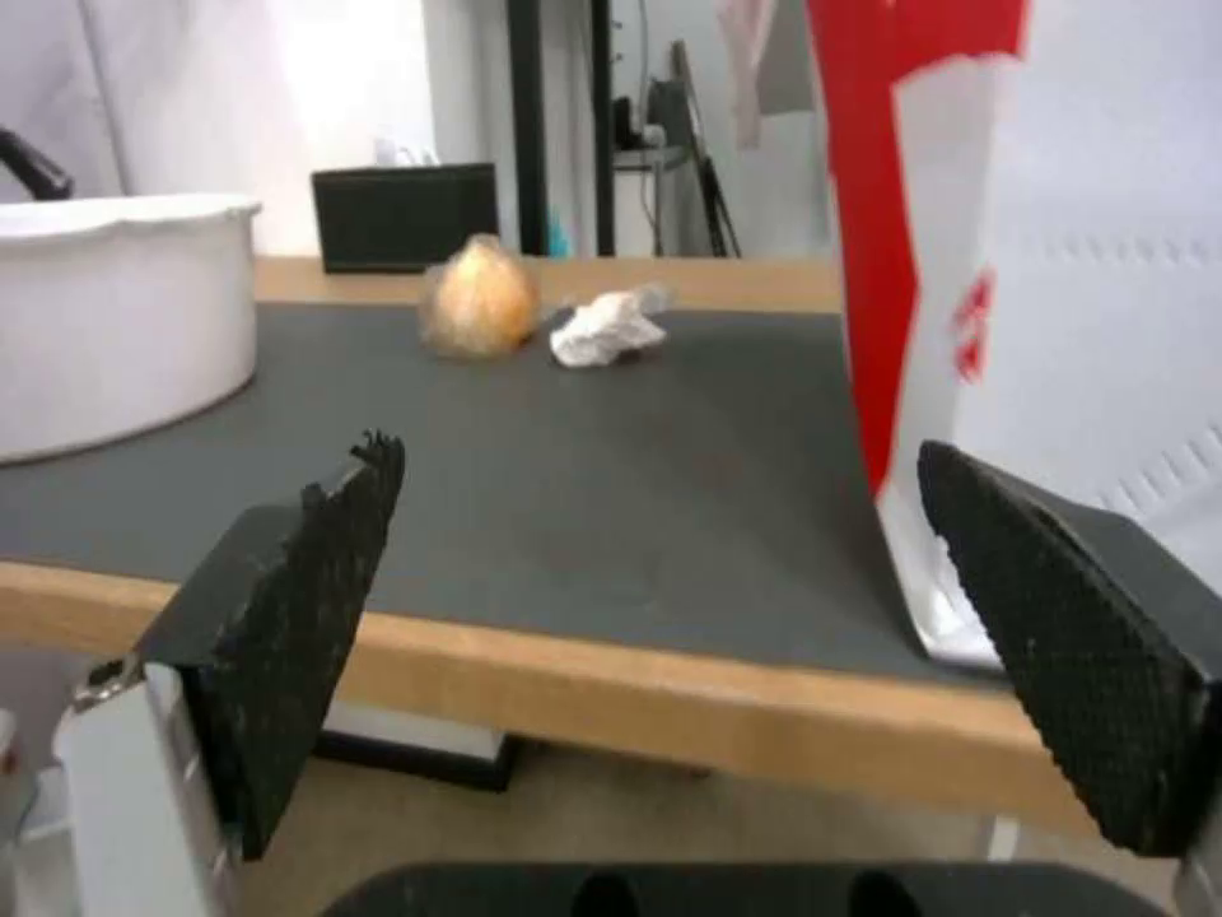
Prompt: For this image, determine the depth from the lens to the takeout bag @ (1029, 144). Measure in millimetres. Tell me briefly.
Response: Maybe 165 mm.

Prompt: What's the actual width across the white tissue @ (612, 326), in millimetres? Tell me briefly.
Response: Around 42 mm across.

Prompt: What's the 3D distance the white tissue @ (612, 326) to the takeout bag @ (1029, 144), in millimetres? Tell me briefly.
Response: 290 mm or so.

